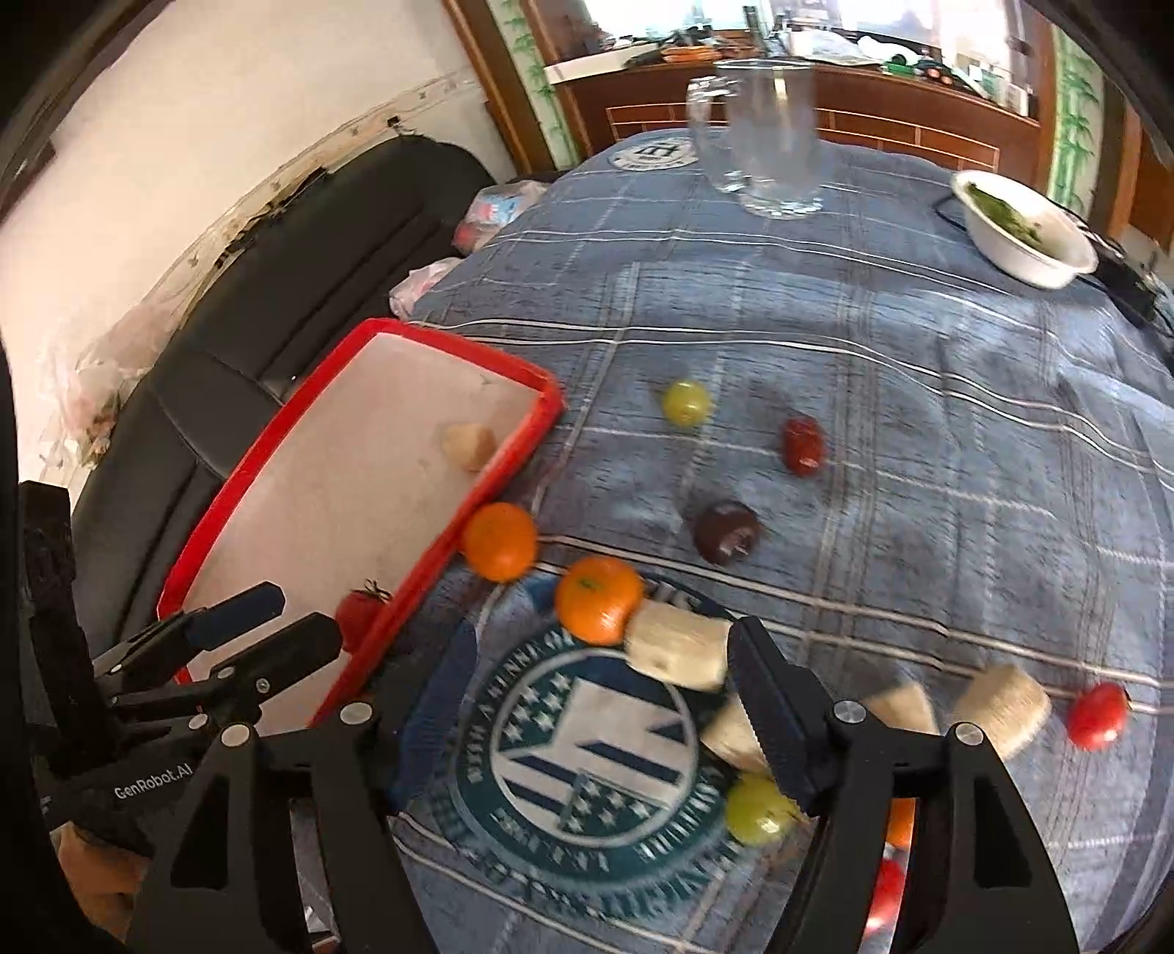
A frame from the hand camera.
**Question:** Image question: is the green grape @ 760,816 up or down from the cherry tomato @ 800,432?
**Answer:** down

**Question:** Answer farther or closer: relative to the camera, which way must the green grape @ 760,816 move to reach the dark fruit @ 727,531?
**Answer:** farther

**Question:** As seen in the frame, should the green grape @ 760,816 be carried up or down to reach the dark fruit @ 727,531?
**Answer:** up

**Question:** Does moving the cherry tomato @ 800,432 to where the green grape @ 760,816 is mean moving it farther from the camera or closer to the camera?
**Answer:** closer

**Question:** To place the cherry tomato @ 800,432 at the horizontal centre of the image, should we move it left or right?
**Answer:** left

